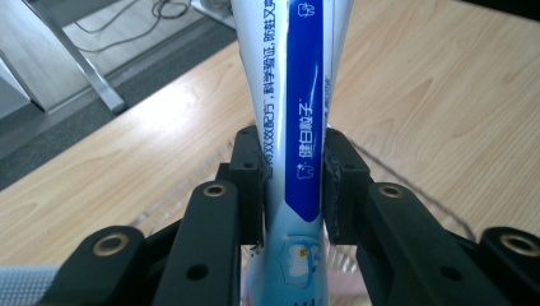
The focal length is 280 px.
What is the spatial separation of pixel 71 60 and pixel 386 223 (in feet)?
5.964

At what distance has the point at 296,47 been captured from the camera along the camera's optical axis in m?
0.085

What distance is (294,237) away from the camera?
0.084 meters

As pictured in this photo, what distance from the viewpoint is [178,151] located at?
0.864 feet

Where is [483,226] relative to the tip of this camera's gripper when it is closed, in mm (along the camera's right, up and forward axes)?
(140, -50, 82)

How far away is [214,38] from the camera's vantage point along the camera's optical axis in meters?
1.396

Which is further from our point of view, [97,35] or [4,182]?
[97,35]

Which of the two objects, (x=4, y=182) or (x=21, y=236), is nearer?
(x=21, y=236)

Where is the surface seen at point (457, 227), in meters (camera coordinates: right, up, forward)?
(0.133, -0.053, 0.194)

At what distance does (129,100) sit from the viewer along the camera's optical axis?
3.982 feet

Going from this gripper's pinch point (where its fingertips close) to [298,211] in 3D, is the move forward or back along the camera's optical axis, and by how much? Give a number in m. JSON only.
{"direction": "back", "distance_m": 0.027}

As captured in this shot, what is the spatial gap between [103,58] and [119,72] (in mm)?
174

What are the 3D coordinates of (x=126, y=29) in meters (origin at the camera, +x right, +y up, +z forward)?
(-0.802, 0.689, 1.535)

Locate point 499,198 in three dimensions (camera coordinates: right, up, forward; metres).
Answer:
(0.170, -0.033, 0.203)

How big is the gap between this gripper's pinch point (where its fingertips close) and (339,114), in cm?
17.0

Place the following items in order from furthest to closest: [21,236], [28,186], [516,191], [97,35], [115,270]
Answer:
[97,35], [28,186], [21,236], [516,191], [115,270]

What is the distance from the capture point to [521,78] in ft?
0.870

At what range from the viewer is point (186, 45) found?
1.389m

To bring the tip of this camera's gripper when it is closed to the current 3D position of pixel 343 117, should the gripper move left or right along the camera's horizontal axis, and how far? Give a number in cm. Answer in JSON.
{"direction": "right", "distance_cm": 6.0}

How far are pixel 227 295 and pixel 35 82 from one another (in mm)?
1808

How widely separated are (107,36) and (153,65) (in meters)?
0.446

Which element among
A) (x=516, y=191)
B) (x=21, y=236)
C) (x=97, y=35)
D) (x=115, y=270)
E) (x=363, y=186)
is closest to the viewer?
(x=115, y=270)

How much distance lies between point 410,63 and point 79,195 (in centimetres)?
35.3

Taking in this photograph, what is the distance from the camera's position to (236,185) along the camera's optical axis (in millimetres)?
81

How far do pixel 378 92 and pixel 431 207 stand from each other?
0.407 ft

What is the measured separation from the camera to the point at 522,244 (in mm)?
61
